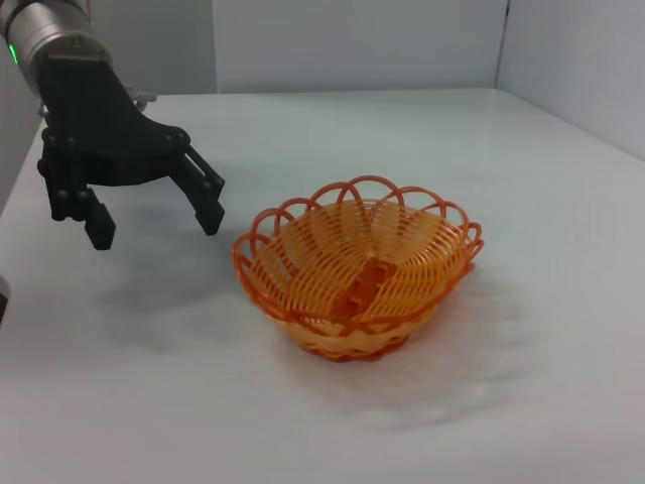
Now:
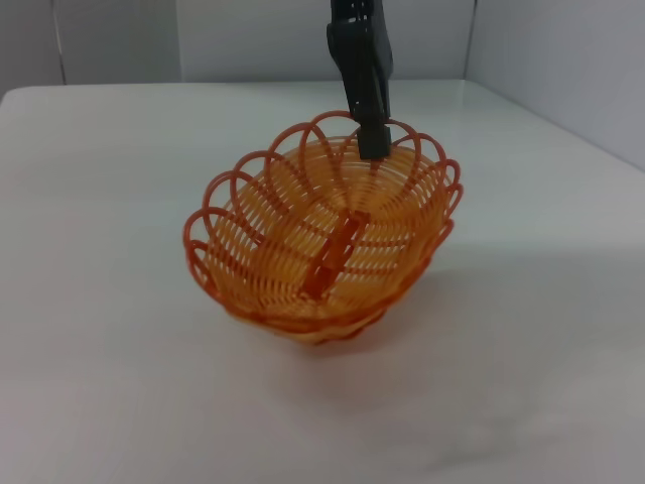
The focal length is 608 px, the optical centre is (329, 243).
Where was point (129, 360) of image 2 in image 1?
[180, 364]
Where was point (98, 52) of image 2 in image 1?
[134, 66]
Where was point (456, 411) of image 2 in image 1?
[500, 418]
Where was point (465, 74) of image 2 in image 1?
[496, 82]
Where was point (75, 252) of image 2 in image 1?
[123, 260]
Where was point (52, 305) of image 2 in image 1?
[105, 310]
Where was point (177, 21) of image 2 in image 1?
[213, 35]
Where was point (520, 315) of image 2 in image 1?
[560, 324]
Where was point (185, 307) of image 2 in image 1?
[231, 313]
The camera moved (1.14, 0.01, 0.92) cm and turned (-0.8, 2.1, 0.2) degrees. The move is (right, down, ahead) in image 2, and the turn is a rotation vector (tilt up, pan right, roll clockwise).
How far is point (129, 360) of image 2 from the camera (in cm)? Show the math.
Same point in image 1: (180, 364)
Lens distortion: small
Corrected for the turn = (180, 364) rotated by (0.8, -2.1, -0.2) degrees = (157, 357)
Shift in x = 157 - 129 = 28 px
Pixels from centre = 157 - 329 = -172 px
Depth = (focal length × move right - pixels from centre × move ahead) / shift = (608 × 1.14 - (-172) × 0.92) / 28 = (693.12 - (-158.24)) / 28 = 851.36 / 28 = 30.4 cm
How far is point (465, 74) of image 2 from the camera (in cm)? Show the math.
Same point in image 1: (496, 82)
Lens distortion: small
Corrected for the turn = (496, 82) rotated by (0.8, -2.1, -0.2) degrees = (472, 74)
Shift in x = 472 - 465 = 7 px, too small to triangulate
Depth by eye ≈ 90.9 cm
